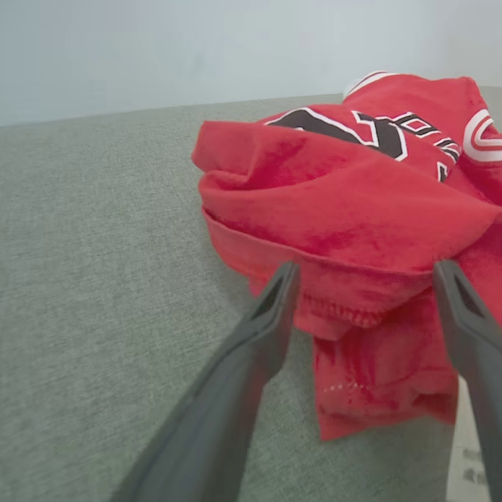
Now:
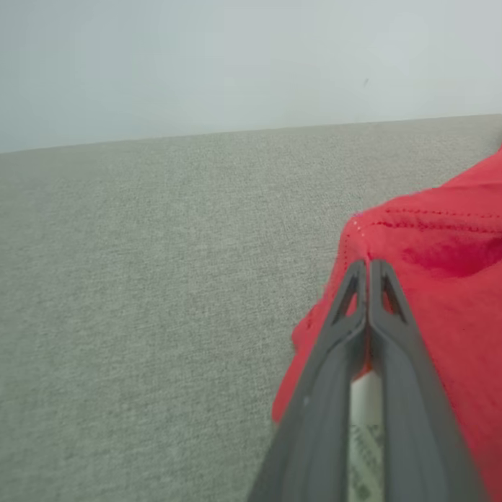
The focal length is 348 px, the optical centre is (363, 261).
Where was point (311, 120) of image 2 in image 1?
[137, 108]
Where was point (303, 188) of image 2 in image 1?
[40, 182]
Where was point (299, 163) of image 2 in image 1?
[52, 153]
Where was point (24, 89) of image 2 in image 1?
out of view
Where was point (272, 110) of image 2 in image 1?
[84, 98]
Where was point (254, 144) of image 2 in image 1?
[5, 135]
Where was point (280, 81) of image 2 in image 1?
[86, 64]
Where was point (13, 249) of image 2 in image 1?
out of view
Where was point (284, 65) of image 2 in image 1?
[88, 44]
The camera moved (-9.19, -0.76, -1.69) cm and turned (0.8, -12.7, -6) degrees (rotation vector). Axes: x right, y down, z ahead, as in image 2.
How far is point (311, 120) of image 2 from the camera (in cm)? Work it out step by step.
In image 1: (137, 108)
Lens distortion: too large to triangulate
Estimated depth: about 51.1 cm
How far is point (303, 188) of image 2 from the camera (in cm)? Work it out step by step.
In image 1: (40, 182)
Lens distortion: too large to triangulate
Estimated depth: about 24.5 cm
